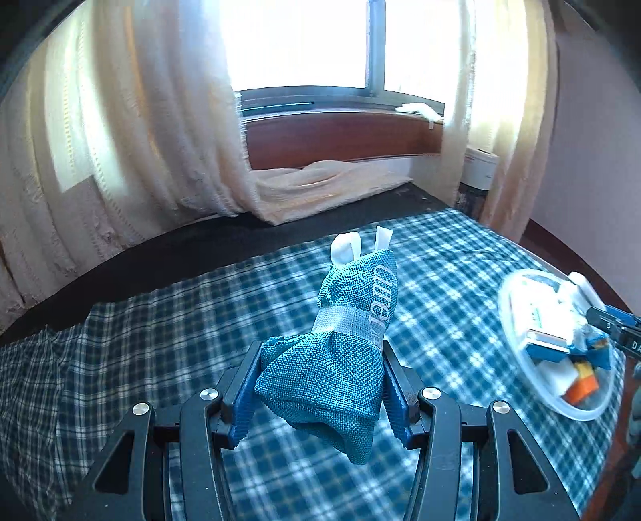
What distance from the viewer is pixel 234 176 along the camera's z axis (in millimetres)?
300

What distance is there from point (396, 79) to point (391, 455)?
811mm

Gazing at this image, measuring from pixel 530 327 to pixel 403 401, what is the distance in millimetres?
205

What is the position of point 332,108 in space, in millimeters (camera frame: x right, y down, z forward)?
(20, -365, 426)

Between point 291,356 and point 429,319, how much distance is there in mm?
204

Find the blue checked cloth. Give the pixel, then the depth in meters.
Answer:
[160,340], 0.225 meters

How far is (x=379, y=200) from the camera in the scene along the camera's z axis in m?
0.460

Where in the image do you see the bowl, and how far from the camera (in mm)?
(517, 348), 176 mm

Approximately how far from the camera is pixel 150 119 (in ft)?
0.603

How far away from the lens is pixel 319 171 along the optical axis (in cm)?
40.7

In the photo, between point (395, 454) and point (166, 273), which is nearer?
point (395, 454)

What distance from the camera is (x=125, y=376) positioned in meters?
0.186

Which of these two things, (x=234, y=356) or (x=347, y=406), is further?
(x=234, y=356)

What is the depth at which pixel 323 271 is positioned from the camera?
306mm

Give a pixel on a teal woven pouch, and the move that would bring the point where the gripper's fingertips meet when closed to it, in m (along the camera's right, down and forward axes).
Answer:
(353,320), offset (0.013, -0.019, -0.031)

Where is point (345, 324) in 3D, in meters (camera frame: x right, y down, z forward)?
(0.009, 0.017, 0.099)

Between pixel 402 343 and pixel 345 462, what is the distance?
0.125 meters

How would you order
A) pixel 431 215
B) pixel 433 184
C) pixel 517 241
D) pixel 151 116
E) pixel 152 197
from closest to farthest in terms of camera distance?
pixel 151 116 < pixel 152 197 < pixel 431 215 < pixel 433 184 < pixel 517 241

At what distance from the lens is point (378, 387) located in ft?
0.281

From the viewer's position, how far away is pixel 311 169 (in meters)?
0.404
